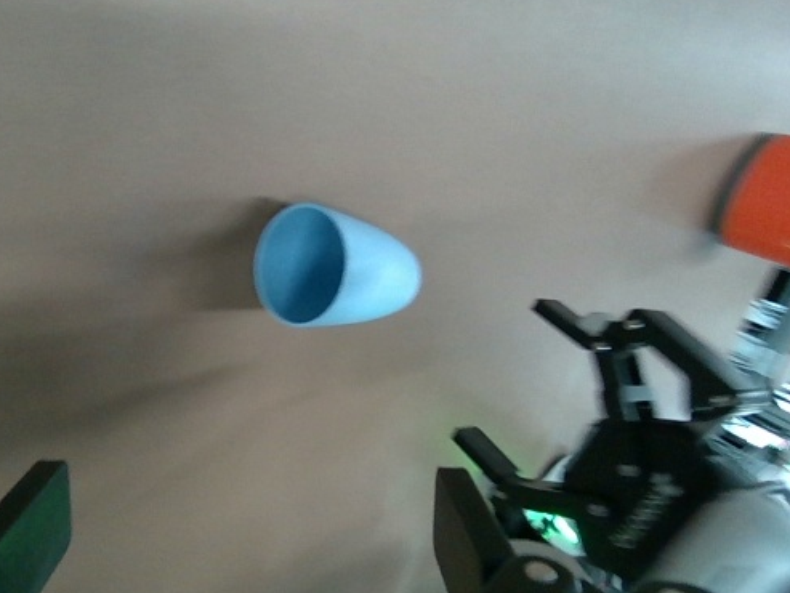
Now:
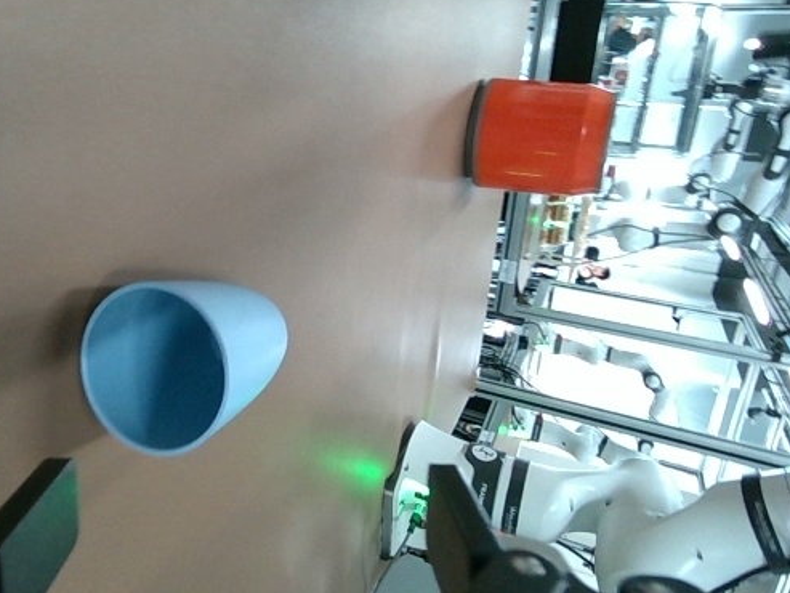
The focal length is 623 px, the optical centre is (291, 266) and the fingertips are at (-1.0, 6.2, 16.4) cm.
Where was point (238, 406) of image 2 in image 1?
[352, 312]
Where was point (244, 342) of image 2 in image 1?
[370, 268]
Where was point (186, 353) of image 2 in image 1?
[327, 264]
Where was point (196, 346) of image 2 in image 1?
[334, 260]
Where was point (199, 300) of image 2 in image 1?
[345, 226]
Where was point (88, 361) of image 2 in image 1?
[262, 249]
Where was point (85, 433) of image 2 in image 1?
[244, 299]
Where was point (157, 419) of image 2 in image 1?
[297, 307]
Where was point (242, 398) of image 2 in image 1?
[358, 310]
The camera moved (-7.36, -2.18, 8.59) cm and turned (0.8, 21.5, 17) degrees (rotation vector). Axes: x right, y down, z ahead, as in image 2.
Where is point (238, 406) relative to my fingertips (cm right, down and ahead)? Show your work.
Match in image 1: (352, 312)
Lens distortion: small
Without the rotation = (352, 312) rotated by (-0.8, -21.5, -17) degrees = (130, 337)
Parallax in x = 130 − 238 = -108 px
Pixels from centre = 130 − 291 = -161 px
Depth = (focal length × move right − pixels from centre × move ahead) ÷ parallax = (623 × (-7.36) − (-161) × 8.59) ÷ (-108) = (-4585.28 − (-1382.99)) ÷ (-108) = -3202.29 ÷ (-108) = 29.7 cm
Right of the camera = (x − centre x) × depth ÷ focal length = (238 − 291) × 29.7 ÷ 623 = -2.5 cm
Down from the camera = (y − centre y) × depth ÷ focal length = (406 − 266) × 29.7 ÷ 623 = 6.7 cm
From the fingertips = (right, down, depth) − fingertips = (-2.5, 6.7, 29.7) − (-1.0, 6.2, 16.4) = (-1.5, 0.5, 13.3) cm
Would the fingertips close on that exact spot? no
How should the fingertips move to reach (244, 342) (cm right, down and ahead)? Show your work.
Match in image 1: (370, 268)
Lens distortion: small
Without the rotation = (370, 268) rotated by (-0.8, -21.5, -17) degrees = (134, 288)
Parallax in x = 134 − 244 = -110 px
Pixels from centre = 134 − 291 = -157 px
Depth = (focal length × move right − pixels from centre × move ahead) ÷ parallax = (623 × (-7.36) − (-157) × 8.59) ÷ (-110) = (-4585.28 − (-1348.63)) ÷ (-110) = -3236.65 ÷ (-110) = 29.4 cm
Right of the camera = (x − centre x) × depth ÷ focal length = (244 − 291) × 29.4 ÷ 623 = -2.2 cm
Down from the camera = (y − centre y) × depth ÷ focal length = (342 − 266) × 29.4 ÷ 623 = 3.6 cm
From the fingertips = (right, down, depth) − fingertips = (-2.2, 3.6, 29.4) − (-1.0, 6.2, 16.4) = (-1.2, -2.6, 13.0) cm
Would the fingertips close on that exact spot? no
